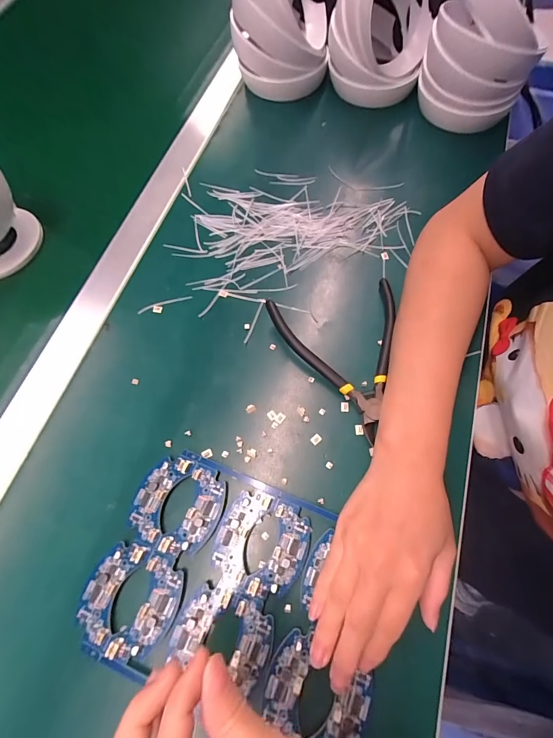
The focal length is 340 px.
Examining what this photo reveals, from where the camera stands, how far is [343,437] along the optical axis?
0.275 metres

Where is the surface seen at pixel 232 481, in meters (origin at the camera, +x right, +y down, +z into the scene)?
(-0.032, 0.087, 0.272)

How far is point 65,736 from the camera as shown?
9.70 inches

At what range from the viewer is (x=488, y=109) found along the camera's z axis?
0.355 meters

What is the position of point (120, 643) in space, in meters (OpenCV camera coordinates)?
(-0.100, 0.181, 0.244)

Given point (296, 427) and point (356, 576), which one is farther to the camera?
point (296, 427)

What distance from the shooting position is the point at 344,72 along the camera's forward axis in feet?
1.288

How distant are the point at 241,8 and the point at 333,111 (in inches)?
5.48

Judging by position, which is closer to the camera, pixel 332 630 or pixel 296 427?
pixel 332 630

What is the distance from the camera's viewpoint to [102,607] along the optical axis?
0.255 meters

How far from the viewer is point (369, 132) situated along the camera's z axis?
1.393 feet

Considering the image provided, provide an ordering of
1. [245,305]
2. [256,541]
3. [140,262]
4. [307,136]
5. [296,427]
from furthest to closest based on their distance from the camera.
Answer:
[307,136], [140,262], [245,305], [296,427], [256,541]

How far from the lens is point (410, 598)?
0.197 meters

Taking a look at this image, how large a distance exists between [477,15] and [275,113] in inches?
9.99

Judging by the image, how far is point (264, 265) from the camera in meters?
0.344

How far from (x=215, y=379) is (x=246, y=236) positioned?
0.159 m

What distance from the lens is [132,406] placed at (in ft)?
1.010

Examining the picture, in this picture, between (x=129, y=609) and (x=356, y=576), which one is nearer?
(x=356, y=576)

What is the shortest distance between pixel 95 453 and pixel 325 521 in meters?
0.192

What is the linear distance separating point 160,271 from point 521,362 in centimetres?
33.6

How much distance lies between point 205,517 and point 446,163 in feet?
1.744

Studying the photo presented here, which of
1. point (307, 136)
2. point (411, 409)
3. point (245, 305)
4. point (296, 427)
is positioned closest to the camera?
point (411, 409)

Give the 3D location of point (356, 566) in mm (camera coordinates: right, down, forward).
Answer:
(50, 120, 205)
